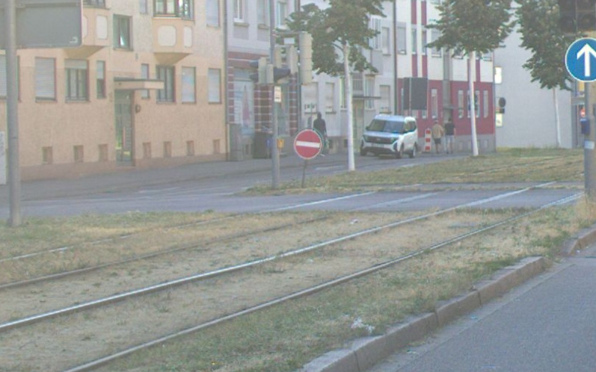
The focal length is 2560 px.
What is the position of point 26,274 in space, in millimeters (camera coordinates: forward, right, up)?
(26002, -2729, -884)

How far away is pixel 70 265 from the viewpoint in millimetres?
27280

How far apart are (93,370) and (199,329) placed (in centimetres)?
303

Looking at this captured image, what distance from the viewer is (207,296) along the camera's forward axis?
72.0 feet

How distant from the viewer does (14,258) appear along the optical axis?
2884 centimetres

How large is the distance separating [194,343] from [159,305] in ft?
13.2

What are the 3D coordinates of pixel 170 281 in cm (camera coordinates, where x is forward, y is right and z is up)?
(2446, -120, -90)

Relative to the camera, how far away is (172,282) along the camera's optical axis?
24278 millimetres

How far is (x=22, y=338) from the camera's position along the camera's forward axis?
17664 mm

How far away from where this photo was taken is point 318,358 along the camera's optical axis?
14569 mm

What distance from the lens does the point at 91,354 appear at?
54.6 ft

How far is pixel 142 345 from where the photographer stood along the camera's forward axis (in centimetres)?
1702

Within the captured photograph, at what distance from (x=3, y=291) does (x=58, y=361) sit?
24.8 feet

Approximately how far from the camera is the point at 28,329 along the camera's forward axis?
18427mm

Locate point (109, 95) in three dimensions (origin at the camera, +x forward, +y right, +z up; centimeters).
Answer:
(7792, -569, 270)
